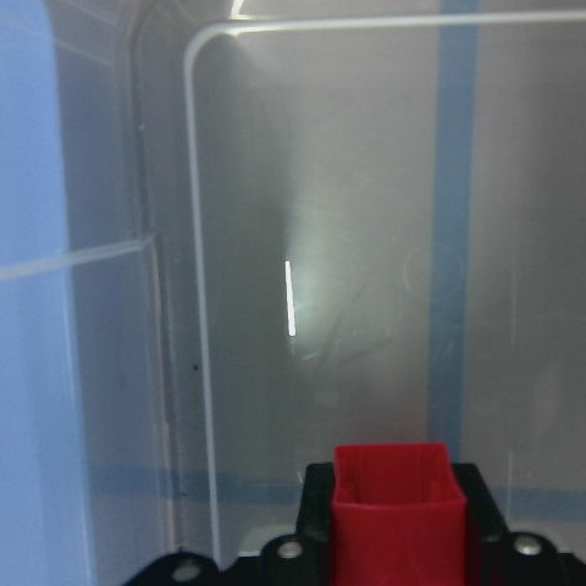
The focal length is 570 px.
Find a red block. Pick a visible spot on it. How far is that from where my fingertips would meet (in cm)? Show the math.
Where the fingertips would meet: at (391, 498), depth ≈ 16.0 cm
Red block: at (402, 537), depth ≈ 12.2 cm
Forward = object depth - fingertip depth = 12.2 - 16.0 = -3.8 cm
Right of the fingertips ≈ -0.1 cm
Down from the fingertips ≈ -0.5 cm
Distance = √(forward² + right² + down²) = √((-3.8)² + (-0.1)² + (-0.5)²) = 3.8 cm
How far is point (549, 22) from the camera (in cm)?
14.2
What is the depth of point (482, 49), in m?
0.145
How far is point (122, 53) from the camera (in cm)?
14.9
